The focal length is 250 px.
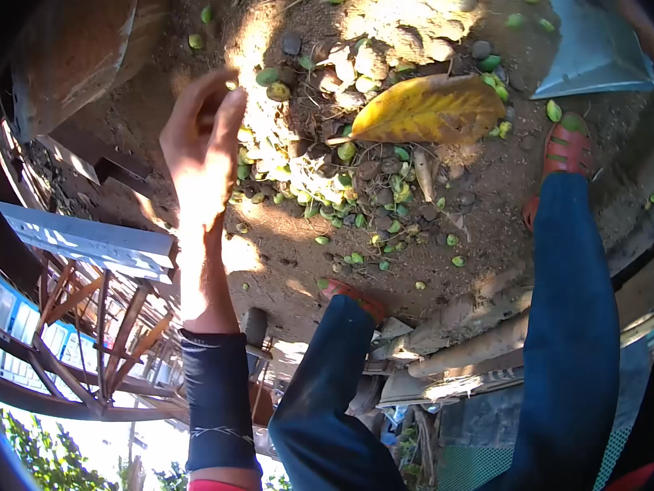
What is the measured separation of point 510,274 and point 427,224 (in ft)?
0.79

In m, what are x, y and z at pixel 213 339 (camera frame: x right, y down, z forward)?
(-0.122, 0.099, 0.235)

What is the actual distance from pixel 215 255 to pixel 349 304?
20.49 inches

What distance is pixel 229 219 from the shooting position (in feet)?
2.16

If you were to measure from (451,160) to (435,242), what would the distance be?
229mm

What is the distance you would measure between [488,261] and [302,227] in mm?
457

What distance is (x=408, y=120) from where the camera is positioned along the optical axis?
0.25m

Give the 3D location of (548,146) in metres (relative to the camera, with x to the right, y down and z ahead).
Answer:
(0.340, -0.156, 0.252)

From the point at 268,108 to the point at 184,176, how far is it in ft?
0.55

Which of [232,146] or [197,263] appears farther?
[197,263]

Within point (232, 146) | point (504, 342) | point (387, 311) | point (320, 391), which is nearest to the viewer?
point (232, 146)

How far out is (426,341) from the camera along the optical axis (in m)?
0.77

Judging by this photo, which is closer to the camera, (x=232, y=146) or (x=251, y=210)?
(x=232, y=146)

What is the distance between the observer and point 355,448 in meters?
0.36

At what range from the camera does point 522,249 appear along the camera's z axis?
0.41 metres

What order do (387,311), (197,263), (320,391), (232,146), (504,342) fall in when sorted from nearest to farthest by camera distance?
(232,146)
(197,263)
(320,391)
(504,342)
(387,311)

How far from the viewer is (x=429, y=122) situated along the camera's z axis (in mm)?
253

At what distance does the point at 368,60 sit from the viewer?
0.627ft

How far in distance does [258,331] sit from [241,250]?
426 millimetres

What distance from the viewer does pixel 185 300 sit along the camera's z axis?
233 mm

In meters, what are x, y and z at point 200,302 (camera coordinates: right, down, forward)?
(-0.127, 0.056, 0.224)

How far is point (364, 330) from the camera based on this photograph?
2.223 feet
